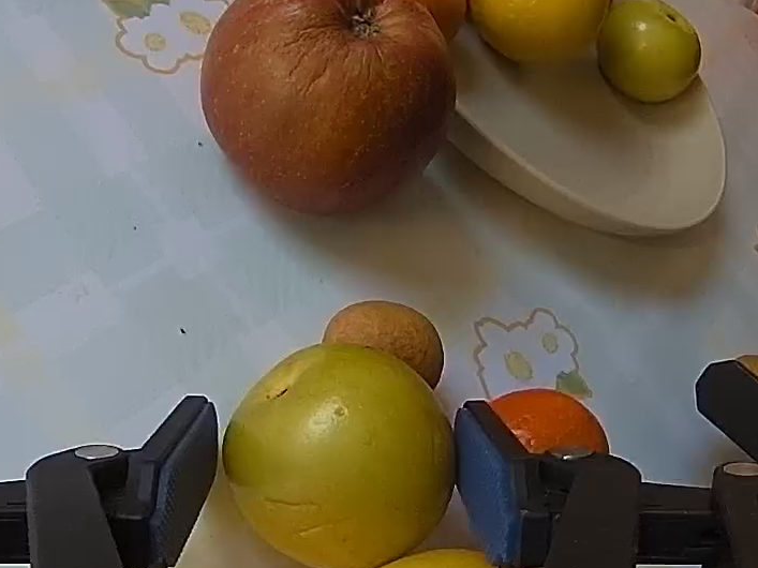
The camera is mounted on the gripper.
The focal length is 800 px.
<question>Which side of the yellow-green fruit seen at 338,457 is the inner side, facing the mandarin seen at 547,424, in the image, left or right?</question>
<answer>Right</answer>
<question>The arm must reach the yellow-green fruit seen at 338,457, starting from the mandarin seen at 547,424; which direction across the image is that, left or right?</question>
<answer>Left</answer>
